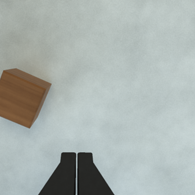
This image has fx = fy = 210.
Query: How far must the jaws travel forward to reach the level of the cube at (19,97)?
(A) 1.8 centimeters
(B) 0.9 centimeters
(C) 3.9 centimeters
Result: (C)
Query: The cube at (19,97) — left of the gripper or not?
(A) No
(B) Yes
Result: (B)
